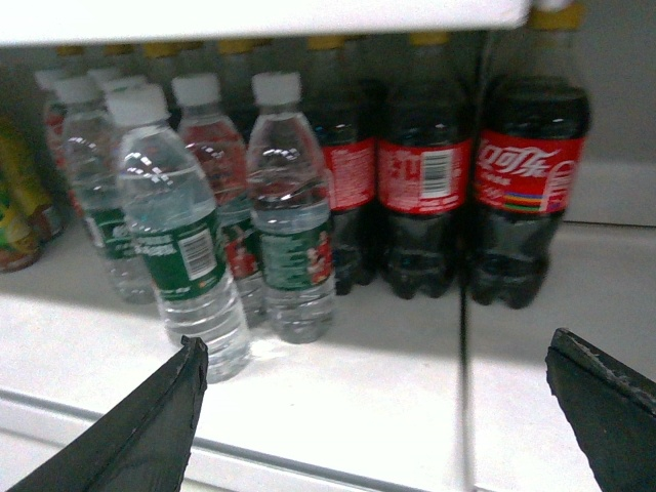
Input: gripper pushed 40 cm where it points... still short of the thin divider at (463, 339)? Yes or no?
Output: No.
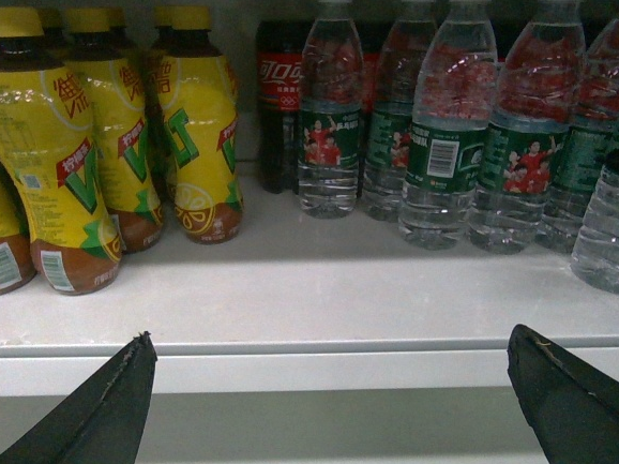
Input: gripper pushed 30 cm where it points... still short of the cola bottle at (281, 86)? Yes or no?
Output: Yes.
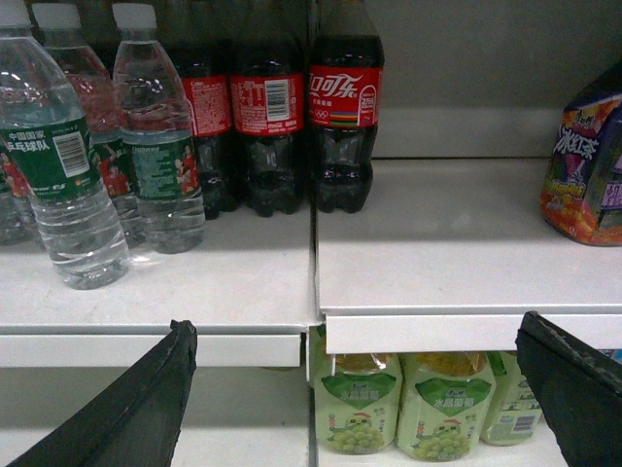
Input: gripper pushed 42 cm where it points... still short of the purple pack? Yes or no?
Output: No.
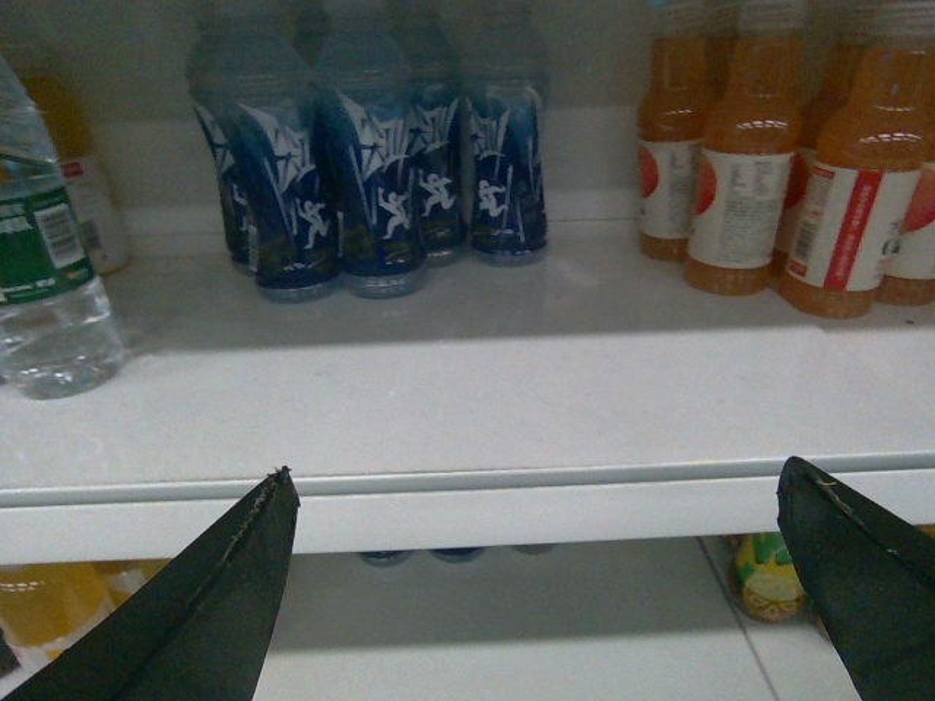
Input: gripper pushed 10 cm where it points... still short of the green wrap label at (44, 278)? Yes or no?
Output: Yes.
